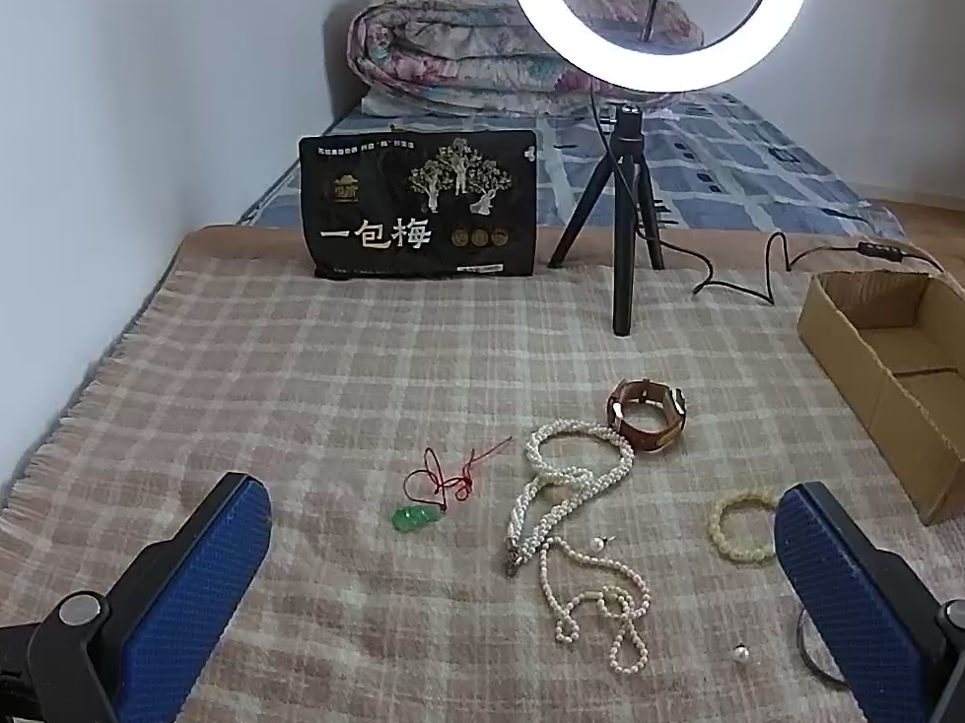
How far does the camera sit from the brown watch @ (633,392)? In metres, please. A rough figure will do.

Roughly 0.46 m.

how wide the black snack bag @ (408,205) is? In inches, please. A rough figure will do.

I'd put it at 6 in.

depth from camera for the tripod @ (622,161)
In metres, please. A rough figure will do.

It's 0.54 m away.

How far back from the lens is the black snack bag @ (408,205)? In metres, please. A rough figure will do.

Close to 0.59 m.

